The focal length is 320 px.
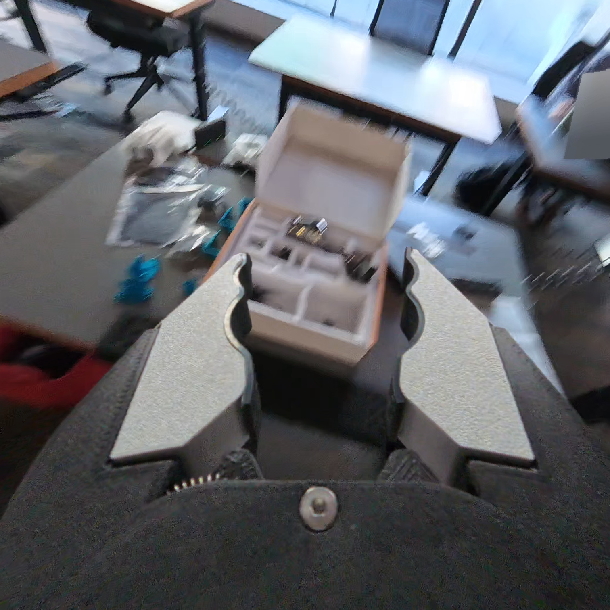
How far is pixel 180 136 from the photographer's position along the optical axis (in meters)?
0.957

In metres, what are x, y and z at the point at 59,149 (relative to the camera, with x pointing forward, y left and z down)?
(1.877, 1.362, -0.882)

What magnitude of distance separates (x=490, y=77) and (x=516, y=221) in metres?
1.761

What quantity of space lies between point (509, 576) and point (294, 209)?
75.7 centimetres

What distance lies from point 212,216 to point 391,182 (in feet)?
1.586

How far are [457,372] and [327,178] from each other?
831mm

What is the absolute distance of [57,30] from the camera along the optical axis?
258.8 cm

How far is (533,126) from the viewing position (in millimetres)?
1616

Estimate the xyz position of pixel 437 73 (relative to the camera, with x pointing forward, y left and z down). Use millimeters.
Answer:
(1743, -786, -1360)

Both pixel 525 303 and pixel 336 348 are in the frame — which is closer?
pixel 336 348

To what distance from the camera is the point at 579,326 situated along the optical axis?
5.848ft

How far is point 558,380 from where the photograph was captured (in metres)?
1.562

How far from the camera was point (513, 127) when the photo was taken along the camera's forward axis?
2.313 m

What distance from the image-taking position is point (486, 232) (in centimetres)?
97.9

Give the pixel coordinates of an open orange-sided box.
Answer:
(310, 296)

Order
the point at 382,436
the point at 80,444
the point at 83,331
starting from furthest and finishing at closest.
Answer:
1. the point at 83,331
2. the point at 382,436
3. the point at 80,444

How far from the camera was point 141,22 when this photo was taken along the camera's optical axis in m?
1.457

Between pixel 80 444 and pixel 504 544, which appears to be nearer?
pixel 504 544
